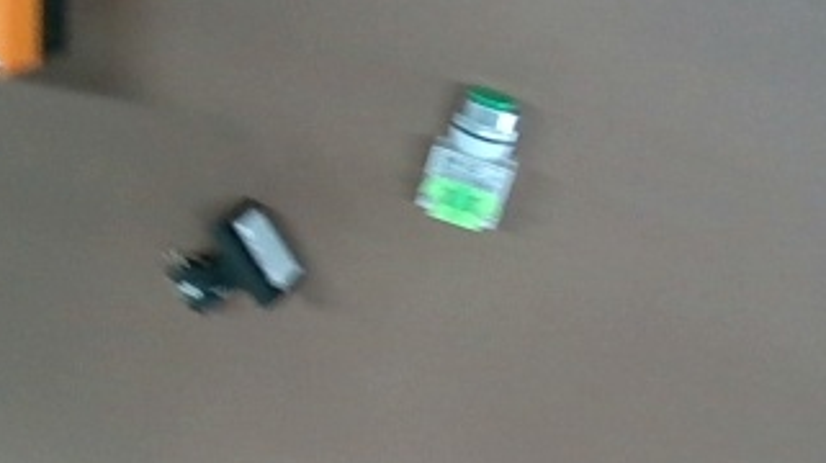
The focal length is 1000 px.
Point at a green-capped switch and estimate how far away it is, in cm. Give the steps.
Position in the image: (472, 168)
Endpoints: (453, 222), (496, 92)
Size in the image = sqrt((496 - 453)^2 + (222 - 92)^2) = 137 px
Real size: about 6.5 cm
Depth = focal length * real size / size in the image = 1000 * 6.5 / 137 = 47.4 cm
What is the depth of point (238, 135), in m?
0.506
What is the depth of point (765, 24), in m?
0.462
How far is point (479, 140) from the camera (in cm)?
47.0
